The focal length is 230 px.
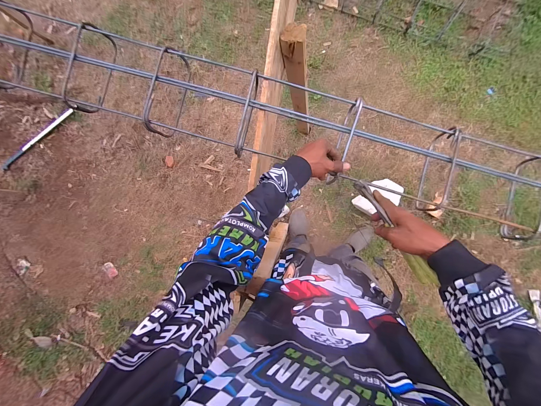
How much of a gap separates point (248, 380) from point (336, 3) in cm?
162.5

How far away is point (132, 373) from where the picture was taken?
187 mm

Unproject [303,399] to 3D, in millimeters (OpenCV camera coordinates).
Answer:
(26, 152, 176)

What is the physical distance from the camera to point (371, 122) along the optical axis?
1.251 metres

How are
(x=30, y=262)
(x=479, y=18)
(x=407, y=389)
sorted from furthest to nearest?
(x=30, y=262) > (x=479, y=18) > (x=407, y=389)

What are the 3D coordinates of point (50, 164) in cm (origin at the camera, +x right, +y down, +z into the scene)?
(-127.9, -22.0, 131.6)

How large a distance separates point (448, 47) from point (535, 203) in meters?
0.920

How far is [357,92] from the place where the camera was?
1.253m

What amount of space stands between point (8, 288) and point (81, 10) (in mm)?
1687

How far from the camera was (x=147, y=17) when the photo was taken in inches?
50.60

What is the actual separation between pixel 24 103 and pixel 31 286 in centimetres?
105.8

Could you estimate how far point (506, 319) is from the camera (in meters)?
0.268

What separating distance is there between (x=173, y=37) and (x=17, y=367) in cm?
221.2

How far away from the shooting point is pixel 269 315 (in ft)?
0.956

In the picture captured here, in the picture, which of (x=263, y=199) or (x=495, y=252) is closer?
(x=263, y=199)

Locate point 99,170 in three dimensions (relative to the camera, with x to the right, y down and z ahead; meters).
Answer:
(-0.996, -0.188, 1.322)

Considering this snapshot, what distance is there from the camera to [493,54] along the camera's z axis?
1.174 meters

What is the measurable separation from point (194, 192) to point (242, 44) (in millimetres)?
896

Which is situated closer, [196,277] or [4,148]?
[196,277]

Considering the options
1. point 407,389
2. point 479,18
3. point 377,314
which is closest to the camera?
point 407,389

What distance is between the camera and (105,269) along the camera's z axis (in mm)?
1330

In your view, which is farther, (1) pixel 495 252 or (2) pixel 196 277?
(1) pixel 495 252

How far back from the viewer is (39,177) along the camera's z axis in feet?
4.256
